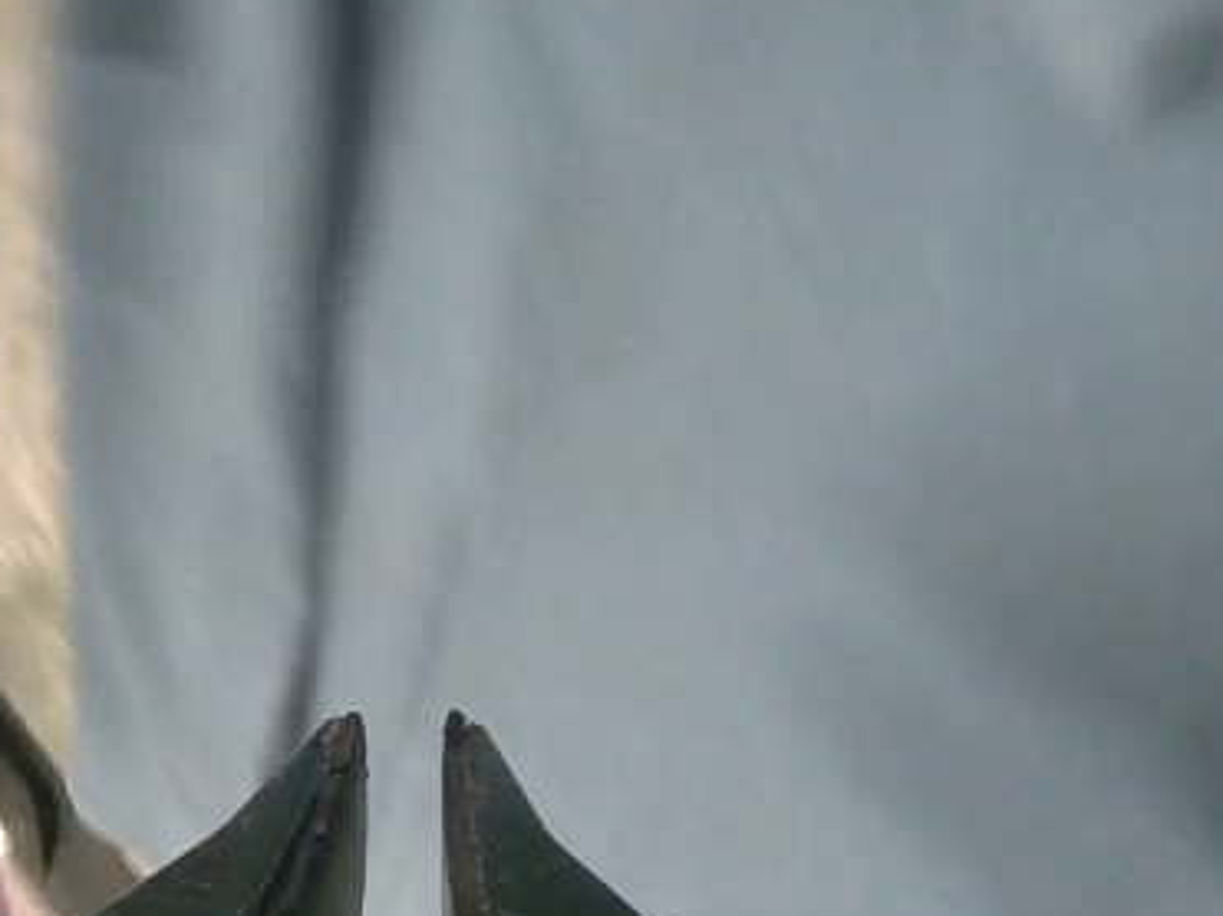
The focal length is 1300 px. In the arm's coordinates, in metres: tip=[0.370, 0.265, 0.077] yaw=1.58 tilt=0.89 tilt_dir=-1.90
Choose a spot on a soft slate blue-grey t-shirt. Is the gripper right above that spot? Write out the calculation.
Soft slate blue-grey t-shirt: pixel (799, 311)
Spot straight below the gripper: (739, 558)
Offset right in the picture ≈ 0.004 m
Offset up in the picture ≈ 0.038 m
Picture right, in the arm's axes = (cos(yaw), sin(yaw)) = (cos(1.58), sin(1.58)) = (-0.009, 1.000)
Picture up, in the arm's axes = (-sin(yaw), cos(yaw)) = (-1.000, -0.009)
Move = offset right × picture right + offset up × picture up = 0.004 × (-0.009, 1.000) + 0.038 × (-1.000, -0.009) = (-0.038, 0.004) m
New position = tip + move = (0.370, 0.265) + (-0.038, 0.004) = (0.332, 0.269) m
Distance to move = √((-0.038)² + 0.004²) = 0.038 m
Lined up (within 0.02 m)? 0.038 ≥ 0.02, so no
